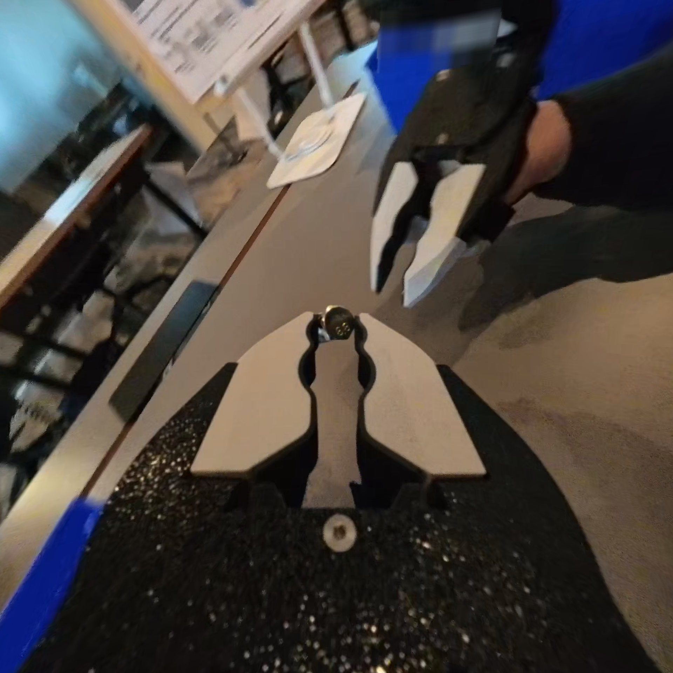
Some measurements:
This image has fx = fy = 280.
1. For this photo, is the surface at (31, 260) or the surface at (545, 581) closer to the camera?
Depth-wise, of the surface at (31, 260) and the surface at (545, 581), the nearer is the surface at (545, 581).
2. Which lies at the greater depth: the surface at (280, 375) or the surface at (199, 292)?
As for the surface at (280, 375) and the surface at (199, 292), the farther away is the surface at (199, 292).
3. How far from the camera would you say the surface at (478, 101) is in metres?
In this image, the depth of the surface at (478, 101) is roughly 0.161 metres.
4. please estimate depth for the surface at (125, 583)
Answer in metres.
From where the picture was taken, the surface at (125, 583) is about 0.046 metres away.
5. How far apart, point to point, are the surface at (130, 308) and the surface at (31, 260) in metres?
The direct distance between the surface at (130, 308) and the surface at (31, 260) works out to 1.015 metres.
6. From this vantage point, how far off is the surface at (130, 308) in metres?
The depth of the surface at (130, 308) is 2.112 metres.
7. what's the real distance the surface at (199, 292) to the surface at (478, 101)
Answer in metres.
The straight-line distance between the surface at (199, 292) and the surface at (478, 101) is 0.478 metres.
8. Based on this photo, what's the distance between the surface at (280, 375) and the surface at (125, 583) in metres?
In the real scene, the surface at (280, 375) and the surface at (125, 583) are separated by 0.055 metres, point to point.
